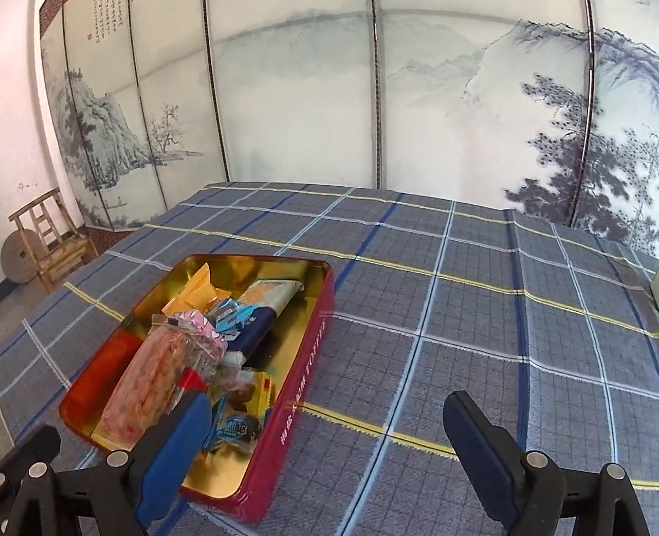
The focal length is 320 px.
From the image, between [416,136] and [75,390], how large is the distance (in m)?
0.786

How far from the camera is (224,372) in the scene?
0.766ft

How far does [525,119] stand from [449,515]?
742mm

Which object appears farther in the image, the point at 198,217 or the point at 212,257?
the point at 198,217

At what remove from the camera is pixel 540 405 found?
0.680ft

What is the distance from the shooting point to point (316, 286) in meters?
0.332

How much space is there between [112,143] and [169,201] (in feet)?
1.540

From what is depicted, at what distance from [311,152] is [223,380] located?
73.5 centimetres

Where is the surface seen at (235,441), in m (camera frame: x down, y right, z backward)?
(0.118, -0.065, -0.188)

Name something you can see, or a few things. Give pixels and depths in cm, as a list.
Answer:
- red tin (294, 393): 20.6 cm
- blue-grey plaid cloth (478, 358): 26.2 cm

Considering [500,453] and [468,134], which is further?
[468,134]

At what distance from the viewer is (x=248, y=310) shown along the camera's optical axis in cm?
26.9

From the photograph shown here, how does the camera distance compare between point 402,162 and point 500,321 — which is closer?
point 500,321

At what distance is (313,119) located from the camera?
779mm

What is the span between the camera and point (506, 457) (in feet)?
0.202

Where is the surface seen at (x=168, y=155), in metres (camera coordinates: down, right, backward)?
(-0.474, -0.644, -1.112)

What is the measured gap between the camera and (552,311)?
0.305 metres

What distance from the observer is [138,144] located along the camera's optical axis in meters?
1.161
